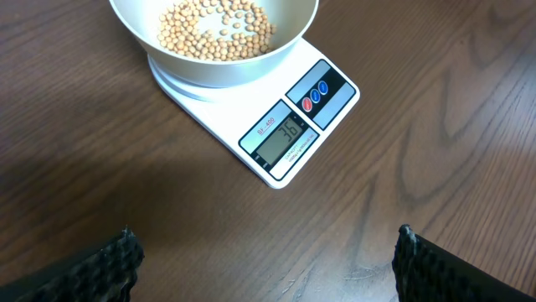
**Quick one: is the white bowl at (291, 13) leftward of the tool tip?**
no

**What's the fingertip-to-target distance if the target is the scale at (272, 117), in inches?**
7.5 in

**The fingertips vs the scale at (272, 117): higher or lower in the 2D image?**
lower

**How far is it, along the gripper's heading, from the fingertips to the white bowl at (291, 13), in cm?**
21.7 cm

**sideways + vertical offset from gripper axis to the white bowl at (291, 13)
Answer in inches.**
0.8 in to the right, then 3.0 in up

